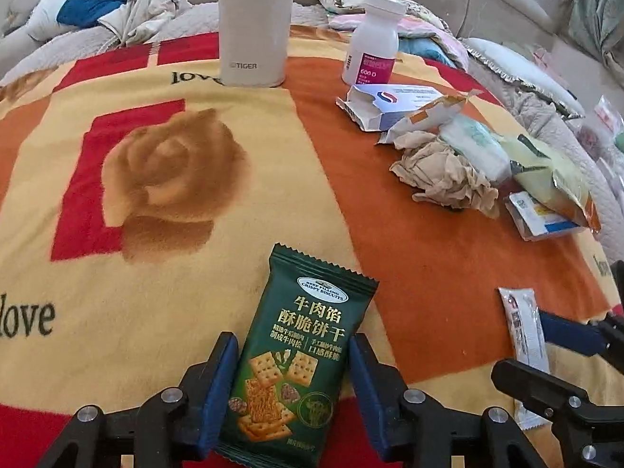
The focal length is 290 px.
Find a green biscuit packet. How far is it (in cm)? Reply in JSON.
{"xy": [313, 305], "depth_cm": 12.2}
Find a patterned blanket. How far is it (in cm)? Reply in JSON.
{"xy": [104, 208], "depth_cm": 14.9}
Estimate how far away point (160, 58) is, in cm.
25.9
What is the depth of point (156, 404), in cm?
7.1
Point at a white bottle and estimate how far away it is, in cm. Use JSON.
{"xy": [374, 45], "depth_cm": 20.6}
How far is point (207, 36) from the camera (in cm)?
30.6
